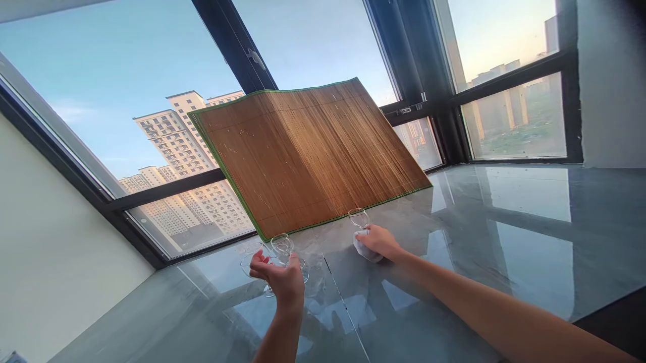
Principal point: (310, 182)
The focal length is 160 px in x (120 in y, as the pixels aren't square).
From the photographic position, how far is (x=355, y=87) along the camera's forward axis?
79.5 cm

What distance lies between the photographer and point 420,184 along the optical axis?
0.750 metres

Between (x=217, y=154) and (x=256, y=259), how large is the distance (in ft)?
1.958

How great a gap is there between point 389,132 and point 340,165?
1.105 feet

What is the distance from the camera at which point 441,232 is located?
430mm

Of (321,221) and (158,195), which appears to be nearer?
(321,221)

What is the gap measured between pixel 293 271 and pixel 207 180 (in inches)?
28.32

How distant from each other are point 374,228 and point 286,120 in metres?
0.657

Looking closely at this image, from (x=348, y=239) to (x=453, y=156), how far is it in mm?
944

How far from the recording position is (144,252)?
2.609 ft

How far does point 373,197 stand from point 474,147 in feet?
2.347

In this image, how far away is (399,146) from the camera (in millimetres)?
761

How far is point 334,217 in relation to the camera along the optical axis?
0.698 m

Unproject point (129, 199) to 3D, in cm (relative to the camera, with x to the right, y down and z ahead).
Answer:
(-87.0, 11.1, 75.1)

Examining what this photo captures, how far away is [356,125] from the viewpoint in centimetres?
76.4

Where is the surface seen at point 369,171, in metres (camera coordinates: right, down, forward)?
(0.278, -0.066, 0.732)

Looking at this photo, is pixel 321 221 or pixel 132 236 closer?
pixel 321 221

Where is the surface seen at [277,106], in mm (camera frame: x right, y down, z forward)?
(-145, -440, 688)

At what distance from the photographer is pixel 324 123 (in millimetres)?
746

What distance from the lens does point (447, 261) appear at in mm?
343
